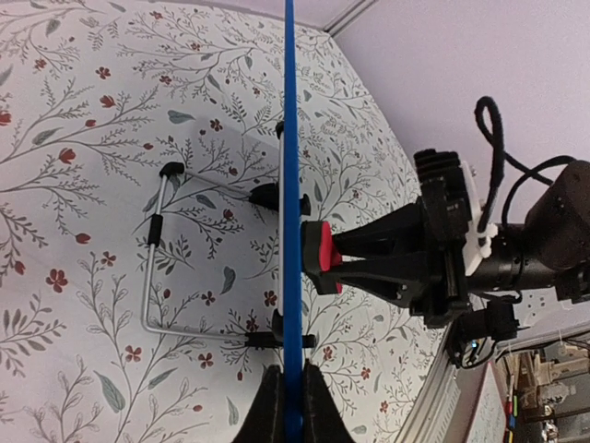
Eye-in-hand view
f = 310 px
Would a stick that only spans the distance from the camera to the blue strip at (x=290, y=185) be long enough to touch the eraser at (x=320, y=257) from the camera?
No.
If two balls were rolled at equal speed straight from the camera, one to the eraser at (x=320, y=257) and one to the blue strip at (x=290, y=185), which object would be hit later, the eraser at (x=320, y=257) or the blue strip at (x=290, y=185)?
The eraser.
